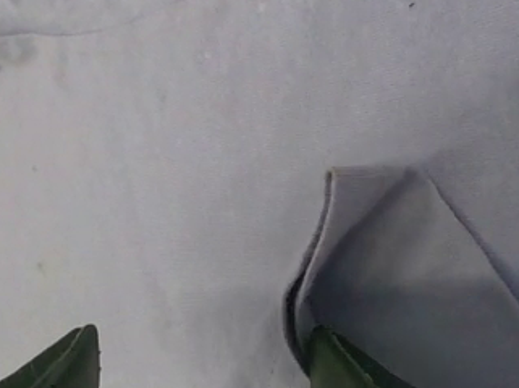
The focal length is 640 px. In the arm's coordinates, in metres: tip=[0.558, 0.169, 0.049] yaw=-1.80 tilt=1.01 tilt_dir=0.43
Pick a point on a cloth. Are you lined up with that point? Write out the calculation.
Cloth: pixel (498, 31)
Going straight down, the gripper lands at: (277, 323)
Error right in the image ≈ 0.054 m
Error up in the image ≈ 0.066 m
Image right, in the arm's axes = (cos(yaw), sin(yaw)) = (cos(-1.80), sin(-1.80)) = (-0.227, -0.974)
Image up, in the arm's axes = (-sin(yaw), cos(yaw)) = (0.974, -0.227)
Move = error right * image right + error up * image up = 0.054 * (-0.227, -0.974) + 0.066 * (0.974, -0.227) = (0.052, -0.068) m
Goal = tip + move = (0.558, 0.169) + (0.052, -0.068) = (0.610, 0.101) m
Length of the move = sqrt(0.052^2 + (-0.068)^2) = 0.086 m
Lined up (within 0.02 m)? 0.086 >= 0.02, so no
